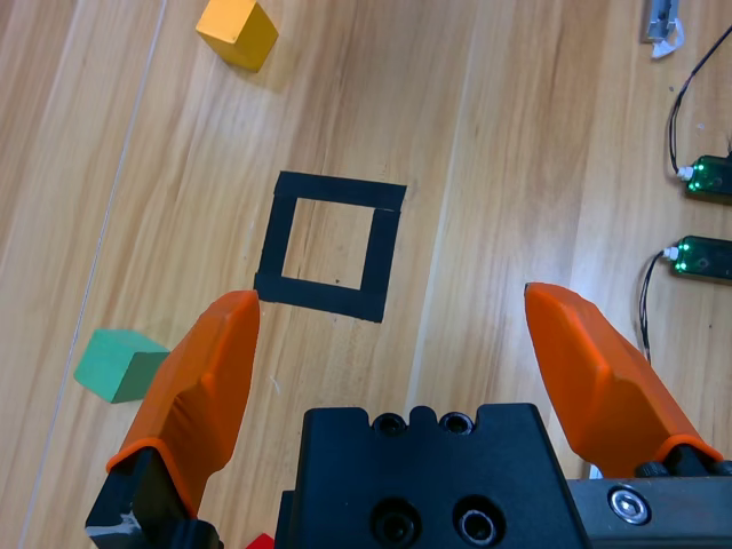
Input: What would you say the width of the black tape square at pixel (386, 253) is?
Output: Close to 3.9 in.
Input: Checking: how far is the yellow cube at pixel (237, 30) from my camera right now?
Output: Roughly 13.3 in from the viewpoint.
